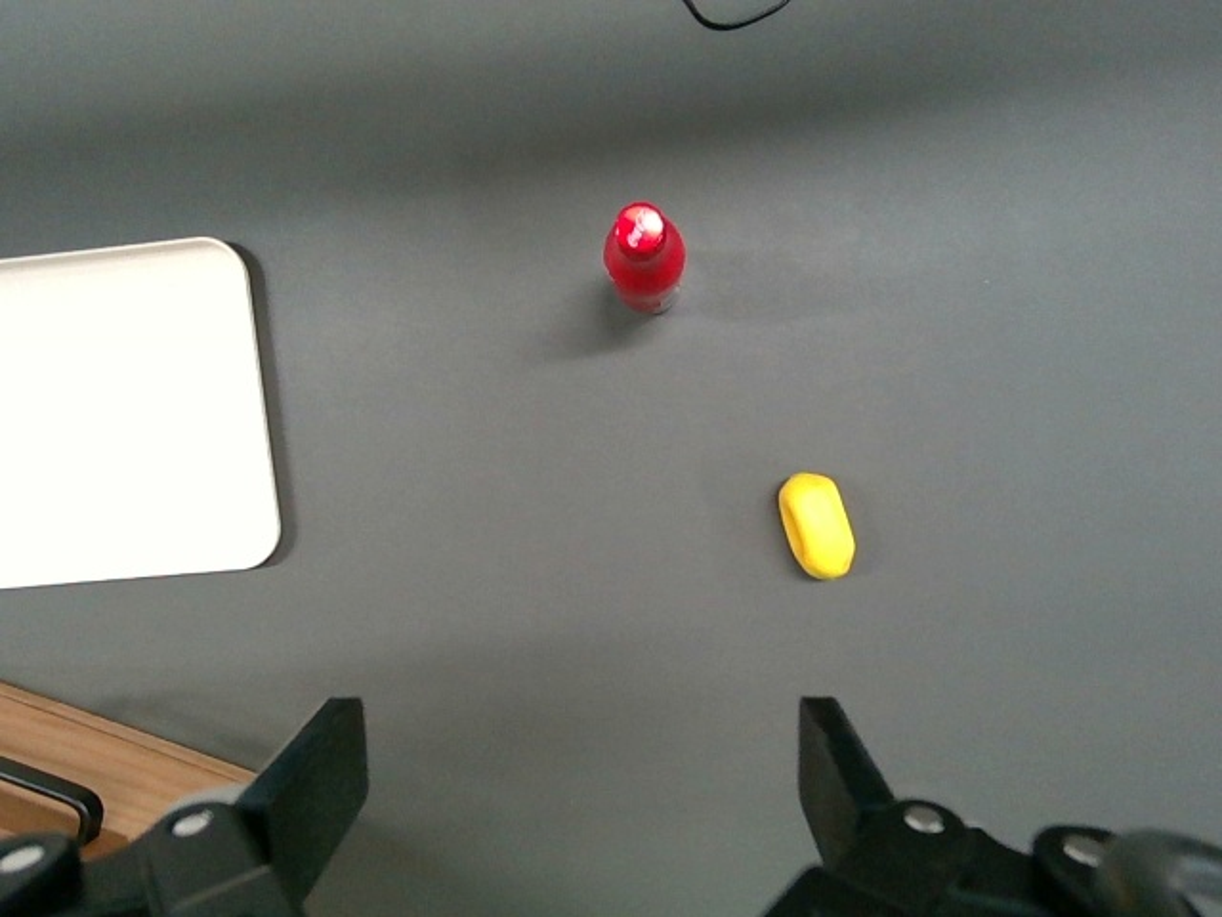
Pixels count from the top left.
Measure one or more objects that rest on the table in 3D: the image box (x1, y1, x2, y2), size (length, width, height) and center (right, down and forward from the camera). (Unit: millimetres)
1. red bottle: [603, 203, 685, 315], [46, 45, 166], [23, -120, 481] mm

